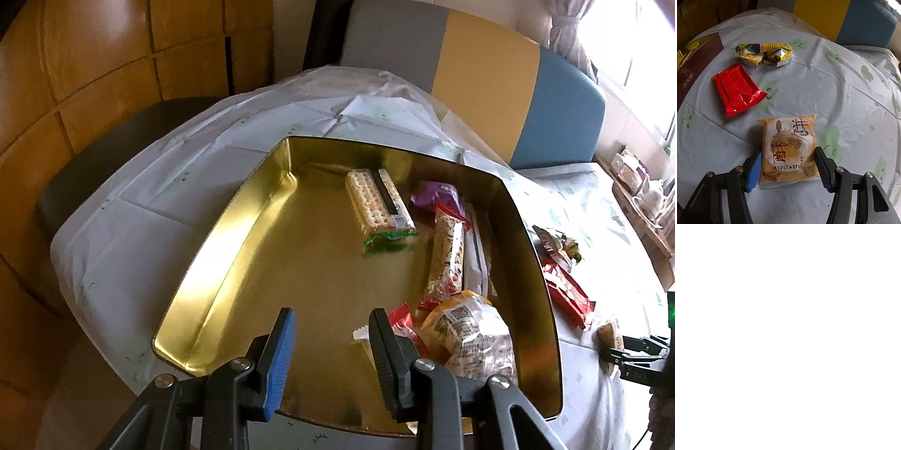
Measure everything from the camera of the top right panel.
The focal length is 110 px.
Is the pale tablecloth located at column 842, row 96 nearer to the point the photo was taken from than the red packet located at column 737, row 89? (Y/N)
N

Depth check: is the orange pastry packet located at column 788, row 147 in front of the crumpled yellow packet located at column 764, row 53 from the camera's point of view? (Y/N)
Y

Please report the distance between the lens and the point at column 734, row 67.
15.8 centimetres, roughly.

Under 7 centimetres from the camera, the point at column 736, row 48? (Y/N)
N

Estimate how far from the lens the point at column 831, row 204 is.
I'd say 9.0 centimetres.

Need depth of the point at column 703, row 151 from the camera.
About 10.5 centimetres.

